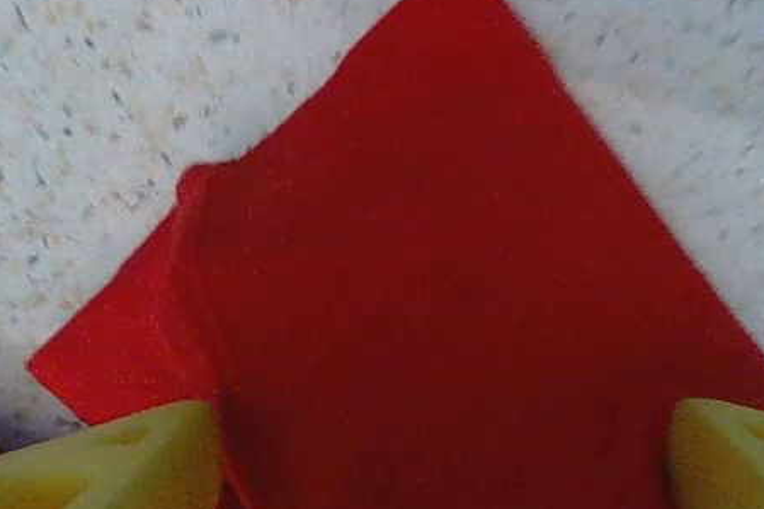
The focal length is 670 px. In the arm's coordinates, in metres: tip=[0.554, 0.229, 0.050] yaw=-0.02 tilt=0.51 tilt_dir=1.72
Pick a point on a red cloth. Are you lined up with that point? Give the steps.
Red cloth: pixel (436, 314)
Spot straight below the gripper: (451, 403)
Error right in the picture ≈ -0.002 m
Error up in the picture ≈ 0.014 m
Picture right, in the arm's axes = (cos(yaw), sin(yaw)) = (cos(-0.02), sin(-0.02)) = (1.000, -0.020)
Picture up, in the arm's axes = (-sin(yaw), cos(yaw)) = (0.020, 1.000)
Move = error right × picture right + error up × picture up = -0.002 × (1.000, -0.020) + 0.014 × (0.020, 1.000) = (-0.002, 0.014) m
Goal = tip + move = (0.554, 0.229) + (-0.002, 0.014) = (0.552, 0.243) m
Length of the move = √((-0.002)² + 0.014²) = 0.014 m
Lined up (within 0.02 m)? 0.014 < 0.02, so yes
